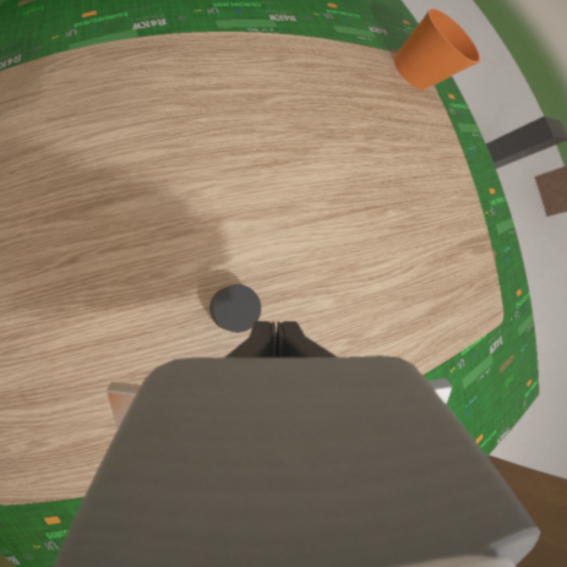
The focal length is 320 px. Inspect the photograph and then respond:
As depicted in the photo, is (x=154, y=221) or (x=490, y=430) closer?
(x=154, y=221)

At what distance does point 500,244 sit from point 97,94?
19.39 inches

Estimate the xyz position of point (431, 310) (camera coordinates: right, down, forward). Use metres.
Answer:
(0.152, 0.028, 0.301)

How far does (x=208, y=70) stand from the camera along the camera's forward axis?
9.33 inches

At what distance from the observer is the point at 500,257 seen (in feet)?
1.184

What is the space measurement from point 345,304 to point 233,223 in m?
0.114

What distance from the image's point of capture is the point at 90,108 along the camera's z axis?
19.8 centimetres

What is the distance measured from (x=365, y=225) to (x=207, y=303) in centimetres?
15.5

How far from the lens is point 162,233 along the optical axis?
0.215 metres

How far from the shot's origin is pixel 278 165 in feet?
0.827

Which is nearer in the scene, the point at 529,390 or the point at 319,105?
the point at 319,105

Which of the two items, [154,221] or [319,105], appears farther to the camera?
[319,105]

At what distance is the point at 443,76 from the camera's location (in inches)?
11.67

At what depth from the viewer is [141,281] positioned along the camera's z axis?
0.207 m

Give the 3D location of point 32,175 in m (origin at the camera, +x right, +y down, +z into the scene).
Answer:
(-0.191, -0.083, 0.179)

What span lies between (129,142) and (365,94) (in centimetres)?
24.9

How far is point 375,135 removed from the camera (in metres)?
0.295

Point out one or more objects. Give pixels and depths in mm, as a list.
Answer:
- cup (434, 52): 264 mm
- cap (235, 307): 207 mm
